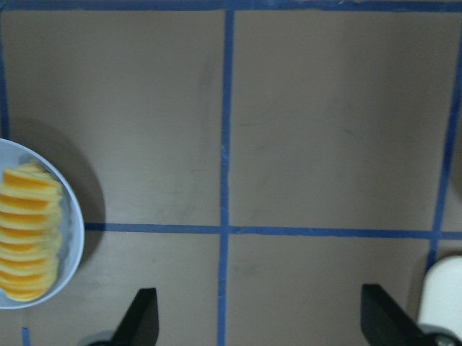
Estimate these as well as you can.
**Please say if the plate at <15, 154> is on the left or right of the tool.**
left

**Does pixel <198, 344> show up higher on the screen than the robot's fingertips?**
no

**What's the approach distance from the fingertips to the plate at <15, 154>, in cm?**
21.9

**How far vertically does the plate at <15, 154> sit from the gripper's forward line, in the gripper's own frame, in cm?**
5.9 up

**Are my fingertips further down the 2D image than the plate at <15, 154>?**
yes

